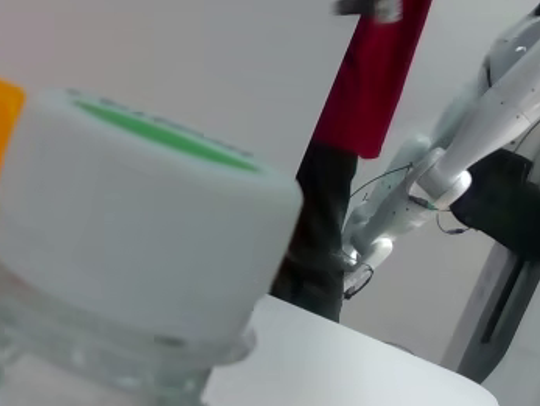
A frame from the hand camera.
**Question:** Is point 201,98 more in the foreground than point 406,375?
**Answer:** Nope

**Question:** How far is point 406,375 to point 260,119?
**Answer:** 255 mm

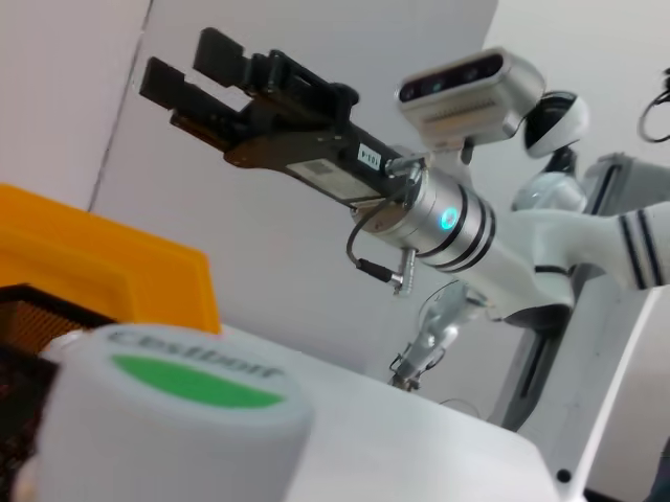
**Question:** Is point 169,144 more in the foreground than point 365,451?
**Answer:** Nope

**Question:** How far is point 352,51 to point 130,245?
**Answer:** 413 mm

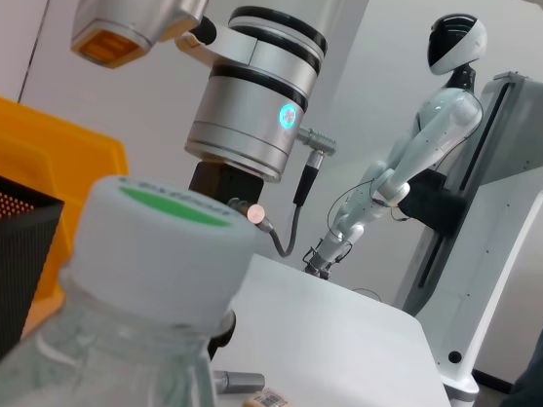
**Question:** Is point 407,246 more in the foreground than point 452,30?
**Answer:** Nope

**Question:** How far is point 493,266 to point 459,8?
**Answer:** 1202 mm

